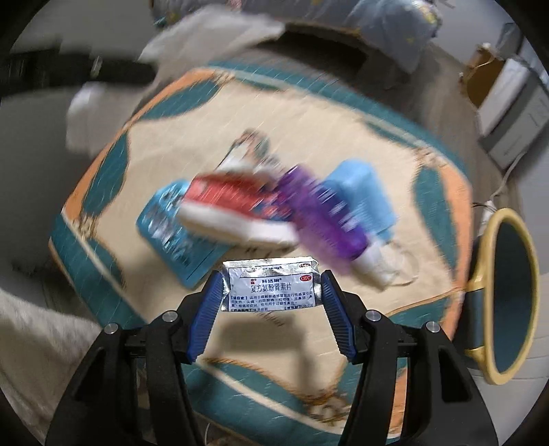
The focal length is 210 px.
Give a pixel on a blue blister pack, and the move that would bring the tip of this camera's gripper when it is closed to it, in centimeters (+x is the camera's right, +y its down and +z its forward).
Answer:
(172, 233), offset (-9.1, -2.9, 4.6)

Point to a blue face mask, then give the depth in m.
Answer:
(364, 192), 0.170 m

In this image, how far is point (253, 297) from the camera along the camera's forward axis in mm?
112

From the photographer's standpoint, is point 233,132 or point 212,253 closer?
point 212,253

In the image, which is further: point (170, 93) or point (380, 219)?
point (170, 93)

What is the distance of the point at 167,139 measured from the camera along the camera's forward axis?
0.23 metres

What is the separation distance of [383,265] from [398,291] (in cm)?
3.1

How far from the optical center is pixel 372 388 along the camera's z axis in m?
0.04

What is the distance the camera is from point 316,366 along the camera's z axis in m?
0.14

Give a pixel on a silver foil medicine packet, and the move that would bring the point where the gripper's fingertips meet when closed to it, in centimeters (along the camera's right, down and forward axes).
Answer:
(271,288), offset (-0.1, -0.2, -1.7)

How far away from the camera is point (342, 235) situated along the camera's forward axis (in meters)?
0.15

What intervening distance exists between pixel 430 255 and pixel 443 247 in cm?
2.3

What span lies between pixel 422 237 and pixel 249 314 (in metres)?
0.18

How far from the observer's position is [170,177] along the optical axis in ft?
0.69

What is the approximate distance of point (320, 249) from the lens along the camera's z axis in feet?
0.58

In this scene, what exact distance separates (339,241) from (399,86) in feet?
3.28

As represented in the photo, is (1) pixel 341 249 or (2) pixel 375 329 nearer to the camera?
(2) pixel 375 329

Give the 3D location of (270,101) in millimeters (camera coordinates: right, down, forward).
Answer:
(-1, -166, 250)

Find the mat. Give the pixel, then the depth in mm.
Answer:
(343, 113), 236 mm

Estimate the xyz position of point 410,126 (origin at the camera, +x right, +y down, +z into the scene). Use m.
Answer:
(0.190, -0.135, 0.220)

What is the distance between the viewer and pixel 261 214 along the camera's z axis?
17.7cm

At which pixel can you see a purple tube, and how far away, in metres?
(322, 213), 0.160 metres
